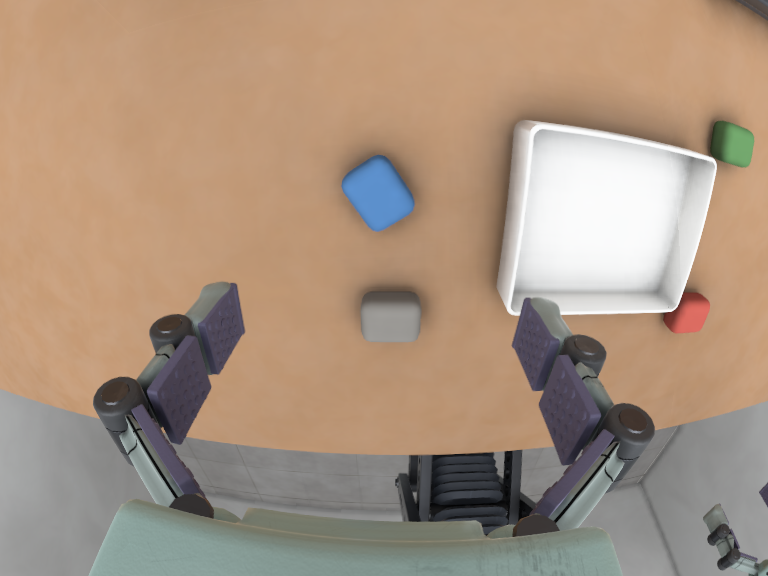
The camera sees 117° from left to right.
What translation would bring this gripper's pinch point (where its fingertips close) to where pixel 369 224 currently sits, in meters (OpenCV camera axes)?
(-0.007, -0.050, 0.096)

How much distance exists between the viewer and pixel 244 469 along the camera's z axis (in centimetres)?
175.7

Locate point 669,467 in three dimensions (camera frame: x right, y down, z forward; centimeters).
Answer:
(169.1, 106.3, 160.8)

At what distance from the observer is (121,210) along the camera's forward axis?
0.837ft

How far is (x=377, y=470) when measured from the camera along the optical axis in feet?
5.563

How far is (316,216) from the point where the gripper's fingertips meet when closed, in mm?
140

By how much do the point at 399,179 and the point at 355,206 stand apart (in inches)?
1.26

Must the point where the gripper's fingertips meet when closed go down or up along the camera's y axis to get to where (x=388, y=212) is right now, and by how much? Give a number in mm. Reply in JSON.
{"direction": "up", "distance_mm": 56}

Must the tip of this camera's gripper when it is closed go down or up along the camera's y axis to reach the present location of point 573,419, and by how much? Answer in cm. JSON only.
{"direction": "down", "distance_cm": 2.6}

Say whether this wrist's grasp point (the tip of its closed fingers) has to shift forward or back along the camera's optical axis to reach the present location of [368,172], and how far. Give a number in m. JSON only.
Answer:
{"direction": "forward", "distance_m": 0.079}

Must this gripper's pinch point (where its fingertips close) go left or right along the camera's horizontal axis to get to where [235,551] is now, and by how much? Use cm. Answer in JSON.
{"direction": "left", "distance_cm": 1.8}

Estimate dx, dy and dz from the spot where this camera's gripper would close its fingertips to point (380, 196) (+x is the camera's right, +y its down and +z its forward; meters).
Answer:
(0.000, -0.065, 0.085)

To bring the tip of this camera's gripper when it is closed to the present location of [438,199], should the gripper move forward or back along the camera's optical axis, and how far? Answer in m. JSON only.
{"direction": "forward", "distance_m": 0.111}

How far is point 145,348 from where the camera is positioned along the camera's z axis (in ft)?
1.067

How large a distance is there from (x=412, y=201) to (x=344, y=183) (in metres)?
0.044

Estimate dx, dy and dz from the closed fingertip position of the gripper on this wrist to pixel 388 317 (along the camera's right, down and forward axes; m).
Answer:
(0.005, 0.011, 0.126)

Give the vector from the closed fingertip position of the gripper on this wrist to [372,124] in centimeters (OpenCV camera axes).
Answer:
(-0.6, -11.5, 8.7)

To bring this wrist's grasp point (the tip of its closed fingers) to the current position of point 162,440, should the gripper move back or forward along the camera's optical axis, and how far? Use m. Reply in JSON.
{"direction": "back", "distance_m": 0.070}

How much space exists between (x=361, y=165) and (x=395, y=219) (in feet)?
0.131

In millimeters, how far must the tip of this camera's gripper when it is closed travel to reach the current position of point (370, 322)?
130
